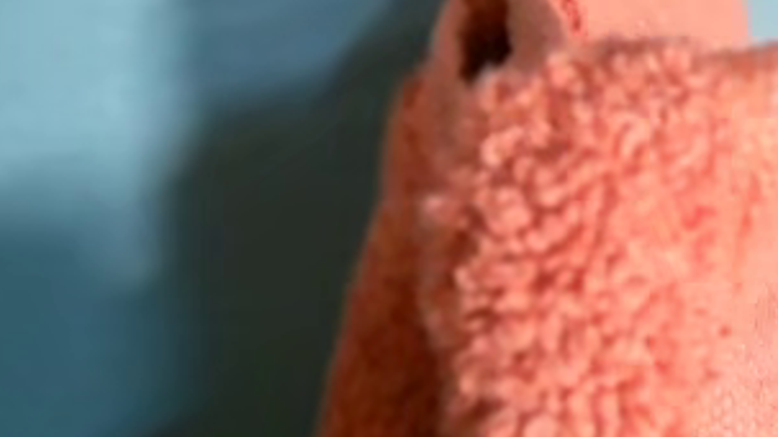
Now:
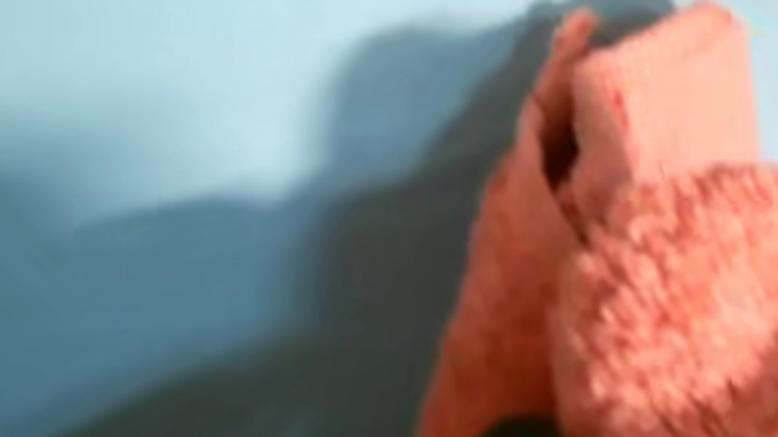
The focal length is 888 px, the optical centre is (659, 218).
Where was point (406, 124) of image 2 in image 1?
[313, 33]
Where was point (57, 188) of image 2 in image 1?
out of view
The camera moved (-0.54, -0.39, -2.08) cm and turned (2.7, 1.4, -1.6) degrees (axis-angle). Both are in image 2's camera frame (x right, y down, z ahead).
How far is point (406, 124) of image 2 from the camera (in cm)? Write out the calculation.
In image 1: (313, 33)
Lens distortion: small
With the camera's turn undone = (313, 33) rotated by (-2.7, -1.4, 1.6) degrees = (296, 65)
Disparity in x = 296 - 406 = -110 px
Pixels from centre = 296 - 659 = -363 px
Depth = (focal length * move right - pixels from centre * move ahead) / disparity = (888 * (-0.54) - (-363) * (-2.08)) / (-110) = (-479.52 - 755.04) / (-110) = -1234.56 / (-110) = 11.2 cm
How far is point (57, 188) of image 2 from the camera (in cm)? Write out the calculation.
In image 1: out of view, so can't triangulate
Estimated depth: about 9.4 cm
